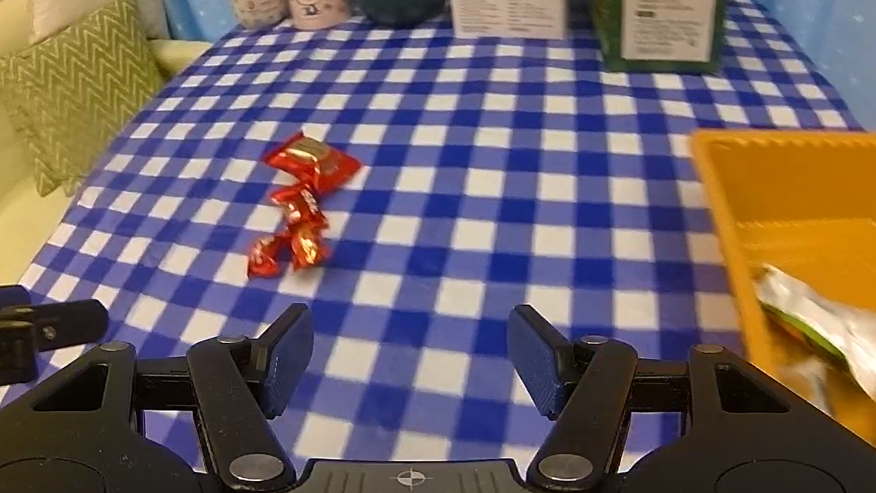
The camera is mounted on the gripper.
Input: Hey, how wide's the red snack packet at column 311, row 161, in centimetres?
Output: Close to 3.7cm.
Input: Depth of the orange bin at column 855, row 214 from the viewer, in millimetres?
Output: Looks like 299mm.
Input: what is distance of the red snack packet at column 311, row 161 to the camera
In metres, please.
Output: Looks like 0.416m.
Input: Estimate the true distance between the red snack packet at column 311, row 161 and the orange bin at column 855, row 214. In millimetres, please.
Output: About 440mm.
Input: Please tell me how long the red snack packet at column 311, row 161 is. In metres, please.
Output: It measures roughly 0.061m.
